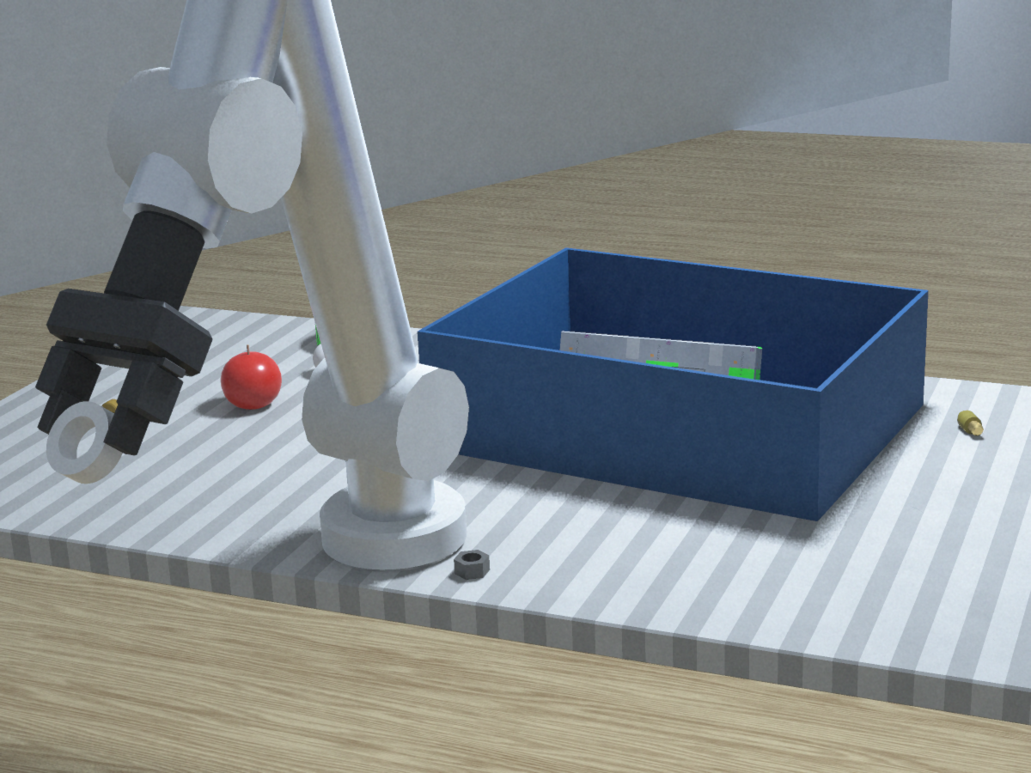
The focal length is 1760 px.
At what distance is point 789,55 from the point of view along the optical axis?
635.5 cm

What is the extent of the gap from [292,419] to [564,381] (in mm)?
335

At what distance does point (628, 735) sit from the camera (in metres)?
2.583

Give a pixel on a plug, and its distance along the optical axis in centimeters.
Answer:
(970, 423), 167.9 centimeters

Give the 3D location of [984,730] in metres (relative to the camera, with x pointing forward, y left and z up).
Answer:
(2.558, -0.679, -0.499)

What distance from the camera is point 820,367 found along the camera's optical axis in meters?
1.799

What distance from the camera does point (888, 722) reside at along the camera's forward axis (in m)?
2.587

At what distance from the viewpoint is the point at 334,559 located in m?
1.482

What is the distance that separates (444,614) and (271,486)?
0.951ft

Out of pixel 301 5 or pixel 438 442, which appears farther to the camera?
pixel 438 442

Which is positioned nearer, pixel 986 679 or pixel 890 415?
pixel 986 679

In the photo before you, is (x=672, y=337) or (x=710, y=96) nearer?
(x=672, y=337)

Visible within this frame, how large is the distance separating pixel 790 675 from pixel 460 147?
14.339 feet

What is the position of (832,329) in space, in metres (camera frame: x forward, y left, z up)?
(1.778, -0.320, 0.058)

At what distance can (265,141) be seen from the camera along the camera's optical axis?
125.2cm

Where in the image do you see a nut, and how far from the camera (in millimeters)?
(472, 564), 1440 millimeters

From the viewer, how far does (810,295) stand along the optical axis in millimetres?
1778

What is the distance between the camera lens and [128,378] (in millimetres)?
1195

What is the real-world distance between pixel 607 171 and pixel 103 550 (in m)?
4.378
